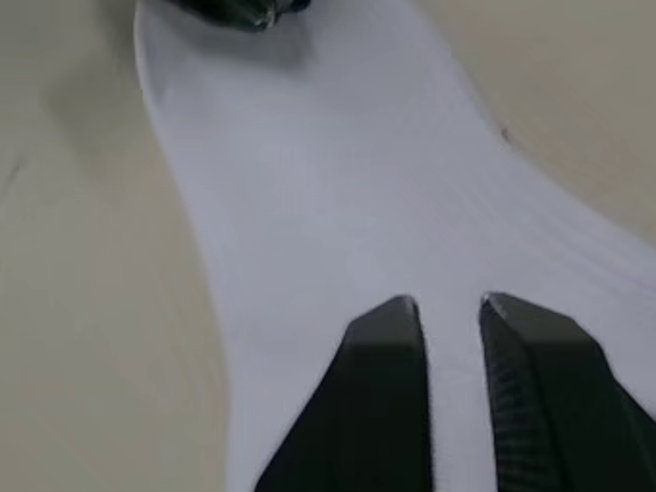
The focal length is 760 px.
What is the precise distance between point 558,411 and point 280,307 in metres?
0.107

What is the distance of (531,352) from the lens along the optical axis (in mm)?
75

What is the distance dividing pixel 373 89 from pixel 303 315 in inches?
2.71

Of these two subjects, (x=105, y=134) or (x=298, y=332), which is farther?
(x=105, y=134)

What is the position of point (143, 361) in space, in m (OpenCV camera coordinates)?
(-0.042, 0.027, 0.179)

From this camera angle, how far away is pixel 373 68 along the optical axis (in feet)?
0.674

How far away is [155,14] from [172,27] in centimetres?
1.0

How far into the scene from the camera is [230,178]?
20.0cm

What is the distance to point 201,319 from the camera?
0.593 ft

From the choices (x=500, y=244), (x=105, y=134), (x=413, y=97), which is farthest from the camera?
(x=105, y=134)

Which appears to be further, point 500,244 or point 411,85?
point 411,85

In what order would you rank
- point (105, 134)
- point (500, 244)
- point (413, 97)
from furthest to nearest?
point (105, 134) > point (413, 97) > point (500, 244)

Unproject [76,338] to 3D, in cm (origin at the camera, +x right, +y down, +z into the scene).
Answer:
(-6.2, 2.3, 19.1)

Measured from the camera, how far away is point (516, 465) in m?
0.079

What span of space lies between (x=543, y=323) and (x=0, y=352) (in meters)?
0.158

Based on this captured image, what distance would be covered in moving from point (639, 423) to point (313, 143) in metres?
0.138

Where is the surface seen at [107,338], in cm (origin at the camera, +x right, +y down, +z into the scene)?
(-5.3, 2.2, 18.7)

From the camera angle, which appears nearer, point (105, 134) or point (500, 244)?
point (500, 244)

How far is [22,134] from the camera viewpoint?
0.834ft

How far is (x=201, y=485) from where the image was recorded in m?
0.155

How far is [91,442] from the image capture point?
0.171m

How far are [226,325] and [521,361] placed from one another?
0.109 m

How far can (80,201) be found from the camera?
0.731 feet
